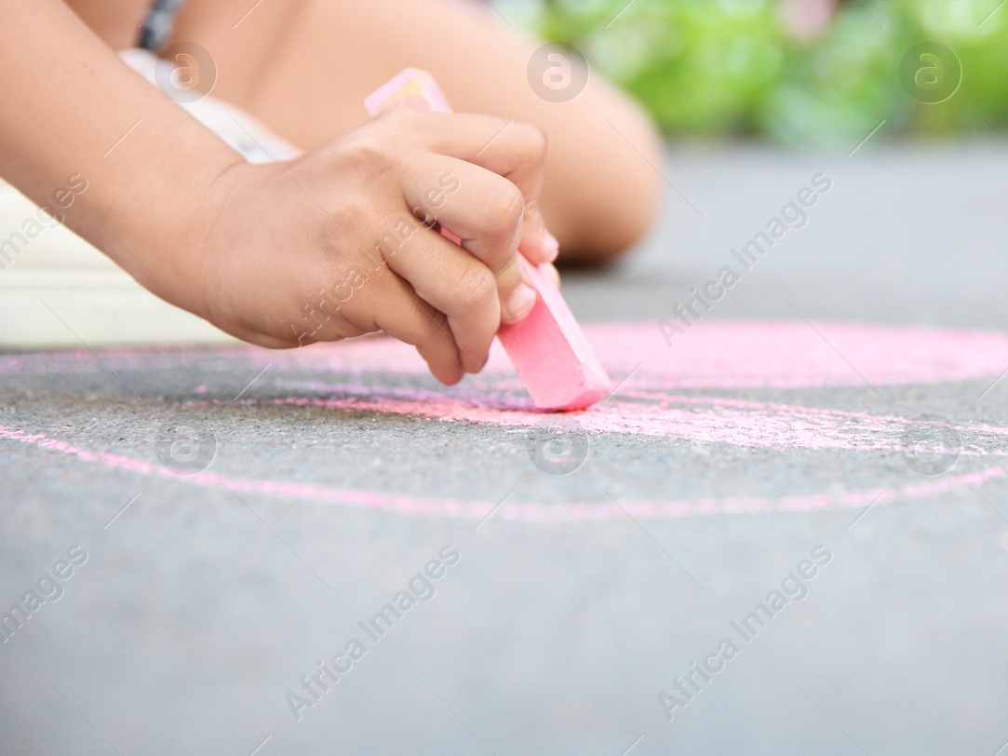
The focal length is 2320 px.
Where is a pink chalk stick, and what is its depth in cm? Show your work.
Position in the image: (548, 320)
Edges: (399, 73), (584, 406)
Size in the image = sqrt((584 - 399)^2 + (406 - 73)^2) = 381 px
True size ≈ 9.8 cm
Depth = focal length * true size / size in the image = 2320 * 9.8 / 381 = 59.7 cm
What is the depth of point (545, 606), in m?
0.471
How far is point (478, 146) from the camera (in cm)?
55.8
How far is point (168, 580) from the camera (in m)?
0.479
